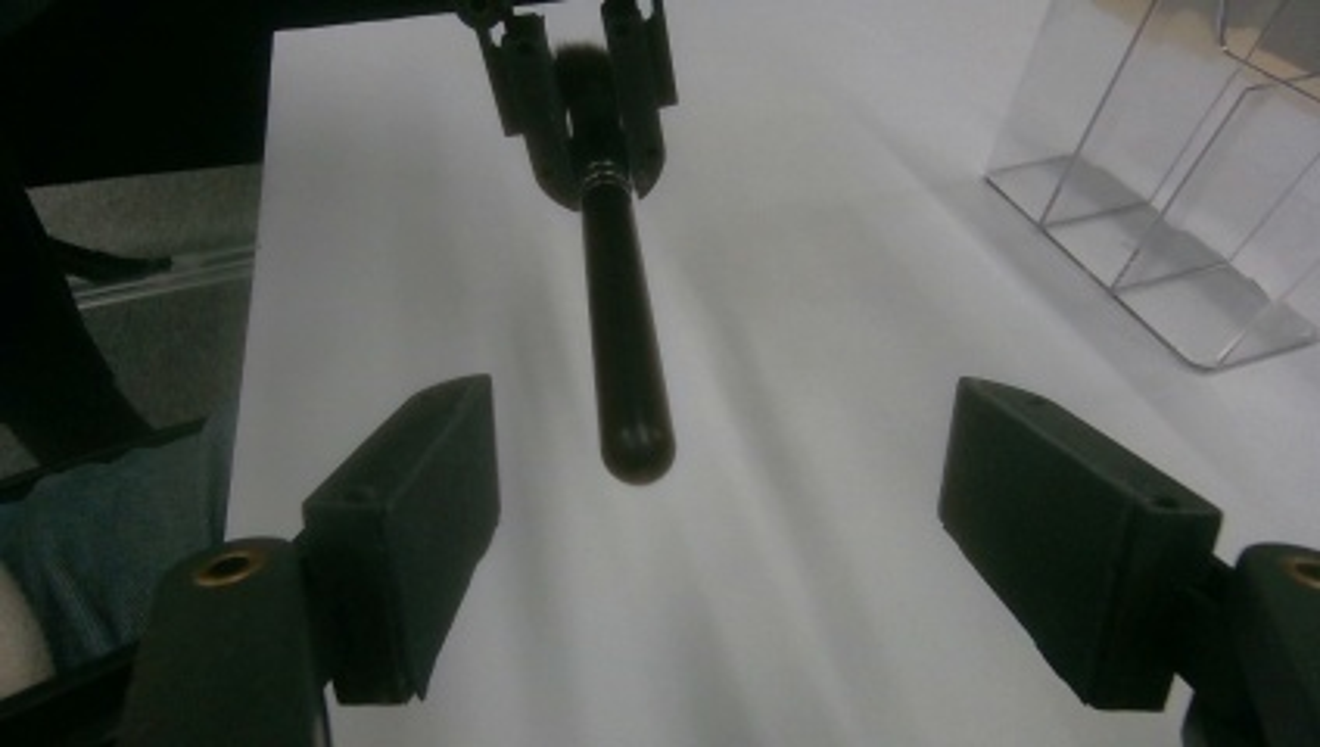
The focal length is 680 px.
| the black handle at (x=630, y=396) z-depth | 10.7 cm |
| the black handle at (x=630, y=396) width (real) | 1.0 cm |
